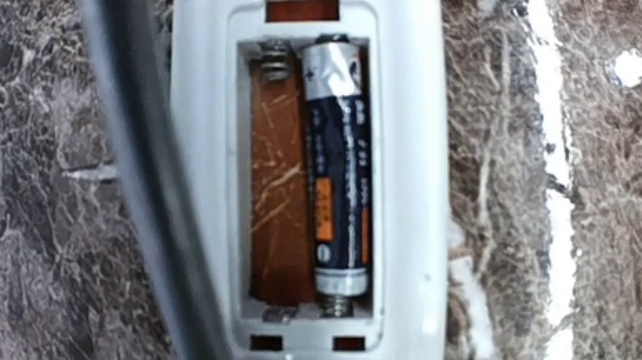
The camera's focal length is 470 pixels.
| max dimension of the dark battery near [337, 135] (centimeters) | 4.6 |
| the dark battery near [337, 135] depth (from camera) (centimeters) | 7.6 |
